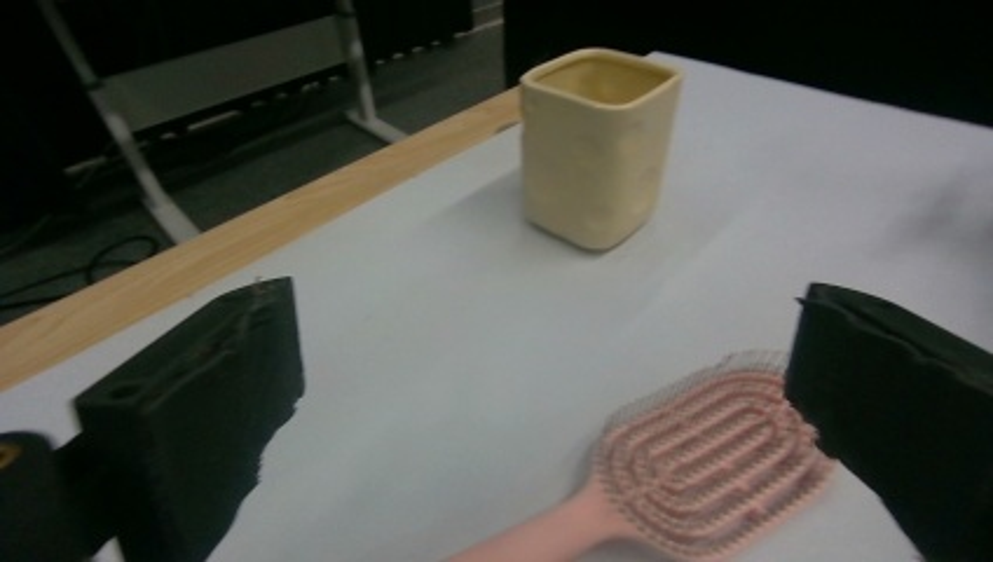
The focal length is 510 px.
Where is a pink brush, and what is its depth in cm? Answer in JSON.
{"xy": [708, 462], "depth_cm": 22.8}
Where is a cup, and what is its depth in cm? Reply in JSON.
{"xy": [589, 186], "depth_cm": 32.2}
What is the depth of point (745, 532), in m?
0.214
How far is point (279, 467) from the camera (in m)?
0.249
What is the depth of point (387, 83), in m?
2.213
